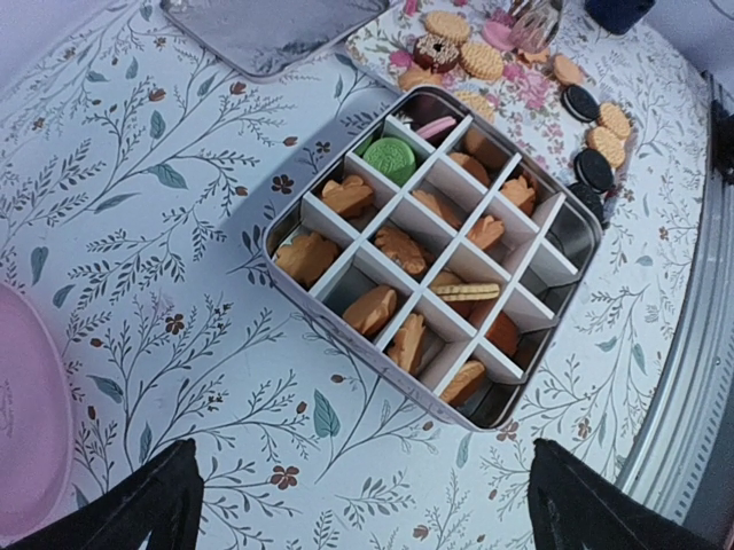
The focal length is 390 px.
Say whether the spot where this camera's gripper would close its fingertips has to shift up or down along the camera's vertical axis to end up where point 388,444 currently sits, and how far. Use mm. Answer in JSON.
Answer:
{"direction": "down", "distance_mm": 66}

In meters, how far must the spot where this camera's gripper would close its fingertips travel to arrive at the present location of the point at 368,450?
0.165

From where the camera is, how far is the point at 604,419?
0.276 meters

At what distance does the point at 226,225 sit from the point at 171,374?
0.112 m

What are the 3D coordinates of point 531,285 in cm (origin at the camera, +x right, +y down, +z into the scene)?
(13.3, 1.3, 29.1)

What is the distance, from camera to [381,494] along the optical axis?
0.775 ft

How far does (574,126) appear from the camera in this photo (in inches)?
13.77

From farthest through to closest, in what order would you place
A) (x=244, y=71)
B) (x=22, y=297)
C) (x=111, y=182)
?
(x=244, y=71)
(x=111, y=182)
(x=22, y=297)

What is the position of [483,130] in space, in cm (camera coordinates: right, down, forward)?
(9.0, -10.5, 27.2)

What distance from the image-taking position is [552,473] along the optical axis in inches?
3.13

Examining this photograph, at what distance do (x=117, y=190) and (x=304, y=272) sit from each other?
0.169 m

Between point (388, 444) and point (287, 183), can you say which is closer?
point (388, 444)

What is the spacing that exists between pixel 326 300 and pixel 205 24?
0.980 ft

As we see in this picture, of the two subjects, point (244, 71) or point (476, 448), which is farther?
point (244, 71)

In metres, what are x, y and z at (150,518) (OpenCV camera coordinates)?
(-0.047, 0.055, 0.065)

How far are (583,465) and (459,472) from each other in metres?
0.201

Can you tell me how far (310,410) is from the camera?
0.245 meters

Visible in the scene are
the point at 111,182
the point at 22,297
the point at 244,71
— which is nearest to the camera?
the point at 22,297

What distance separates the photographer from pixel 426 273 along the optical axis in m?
0.239

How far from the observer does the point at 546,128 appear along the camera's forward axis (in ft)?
1.116

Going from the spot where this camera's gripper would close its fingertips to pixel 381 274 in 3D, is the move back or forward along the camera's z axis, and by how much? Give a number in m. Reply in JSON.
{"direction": "forward", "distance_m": 0.145}

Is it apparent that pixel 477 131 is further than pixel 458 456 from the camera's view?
Yes

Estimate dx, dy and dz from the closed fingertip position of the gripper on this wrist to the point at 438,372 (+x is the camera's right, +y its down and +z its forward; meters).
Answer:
(0.045, 0.011, 0.135)

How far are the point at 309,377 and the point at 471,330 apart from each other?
11.0cm

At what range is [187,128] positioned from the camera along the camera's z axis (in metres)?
0.283

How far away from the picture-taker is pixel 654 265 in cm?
32.9

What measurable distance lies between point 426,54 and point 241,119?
0.177m
